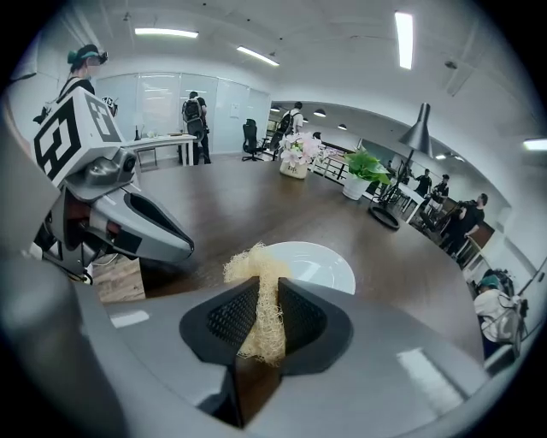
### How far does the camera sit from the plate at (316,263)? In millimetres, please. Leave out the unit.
186

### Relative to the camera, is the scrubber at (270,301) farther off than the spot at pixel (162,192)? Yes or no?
No.

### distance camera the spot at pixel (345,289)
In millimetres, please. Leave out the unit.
151

